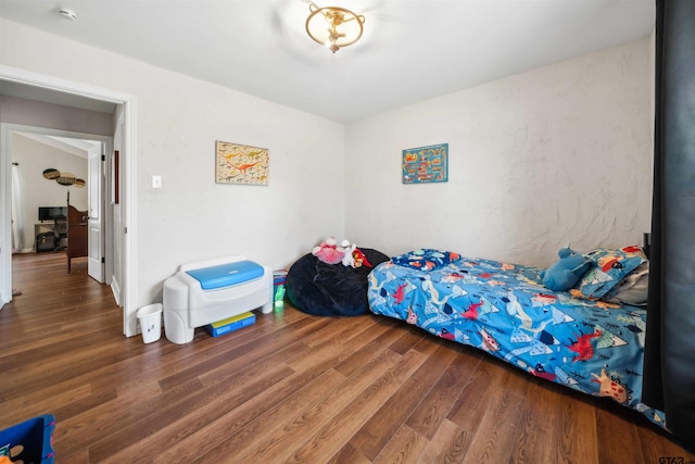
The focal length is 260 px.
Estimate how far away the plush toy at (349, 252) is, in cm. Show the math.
Edges: (347, 240), (346, 266)
True span ≈ 30.0 cm
Span in the image = √((347 − 346)² + (266 − 240)²) = 26 px
Distance = focal length × true span ÷ span in the image = 260 × 30.0 ÷ 26 = 300.0 cm
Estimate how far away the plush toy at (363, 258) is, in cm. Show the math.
Edges: (357, 246), (357, 268)
True span ≈ 24.6 cm
Span in the image = 268 − 246 = 22 px
Distance = focal length × true span ÷ span in the image = 260 × 24.6 ÷ 22 = 290.7 cm
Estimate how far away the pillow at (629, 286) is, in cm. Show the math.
Edges: (603, 298), (647, 298)
True span ≈ 26.0 cm
Span in the image = 647 − 603 = 44 px
Distance = focal length × true span ÷ span in the image = 260 × 26.0 ÷ 44 = 153.6 cm
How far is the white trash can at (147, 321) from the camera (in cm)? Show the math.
Edges: (149, 304), (149, 343)
True span ≈ 31.8 cm
Span in the image = 343 − 304 = 39 px
Distance = focal length × true span ÷ span in the image = 260 × 31.8 ÷ 39 = 212.0 cm
